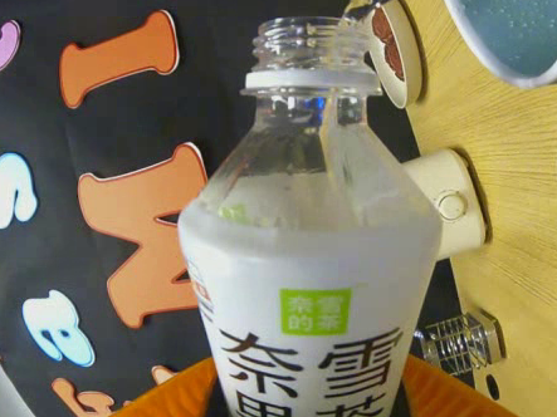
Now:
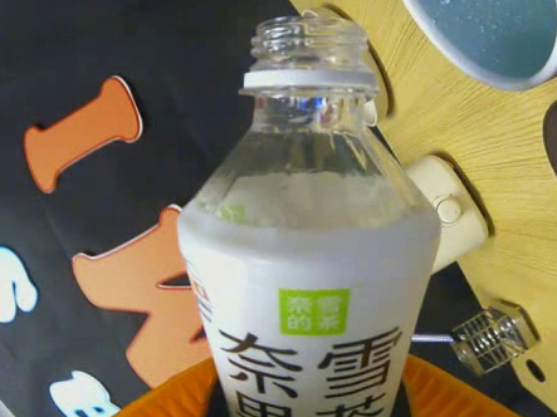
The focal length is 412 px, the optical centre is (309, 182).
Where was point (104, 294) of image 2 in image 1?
[102, 218]
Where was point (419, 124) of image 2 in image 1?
[445, 116]
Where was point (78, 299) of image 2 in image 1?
[75, 218]
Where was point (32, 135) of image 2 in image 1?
[70, 51]
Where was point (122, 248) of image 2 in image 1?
[130, 175]
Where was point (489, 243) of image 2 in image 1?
[484, 248]
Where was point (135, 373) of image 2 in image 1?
[111, 304]
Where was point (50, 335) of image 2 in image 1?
[38, 249]
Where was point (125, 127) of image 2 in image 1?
[161, 59]
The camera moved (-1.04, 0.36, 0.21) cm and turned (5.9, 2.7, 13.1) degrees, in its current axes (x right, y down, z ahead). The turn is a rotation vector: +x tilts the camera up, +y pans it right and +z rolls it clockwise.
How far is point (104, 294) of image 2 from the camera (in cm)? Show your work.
Match in image 1: (102, 218)
Lens distortion: too large to triangulate
Depth by eye ≈ 69.5 cm
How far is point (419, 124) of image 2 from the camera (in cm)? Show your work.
Match in image 1: (445, 116)
Lens distortion: too large to triangulate
Depth by eye ≈ 46.5 cm
